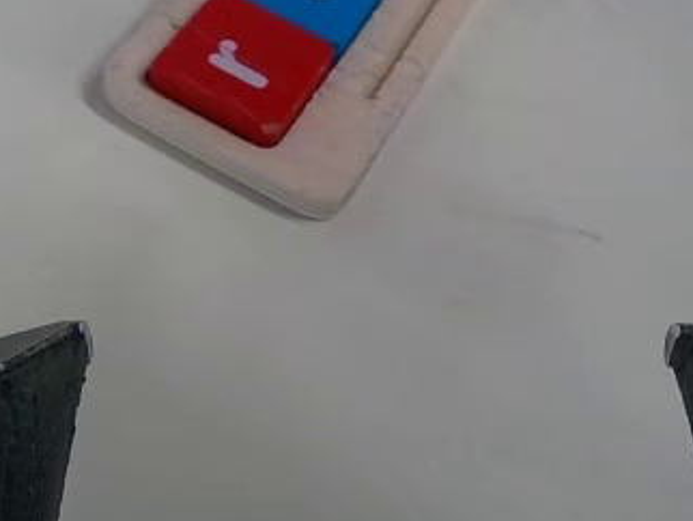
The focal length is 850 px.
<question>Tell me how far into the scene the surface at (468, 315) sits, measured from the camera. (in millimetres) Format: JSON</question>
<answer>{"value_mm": 169}</answer>
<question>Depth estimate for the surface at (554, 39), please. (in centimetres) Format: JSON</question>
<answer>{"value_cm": 21.6}</answer>
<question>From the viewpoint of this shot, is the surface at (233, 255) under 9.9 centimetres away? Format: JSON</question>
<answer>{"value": false}</answer>
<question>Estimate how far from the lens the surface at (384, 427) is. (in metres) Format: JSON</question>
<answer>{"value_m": 0.151}</answer>
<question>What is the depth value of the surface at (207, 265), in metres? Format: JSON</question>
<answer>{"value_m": 0.161}</answer>
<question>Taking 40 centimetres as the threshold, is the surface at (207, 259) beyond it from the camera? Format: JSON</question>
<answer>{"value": false}</answer>
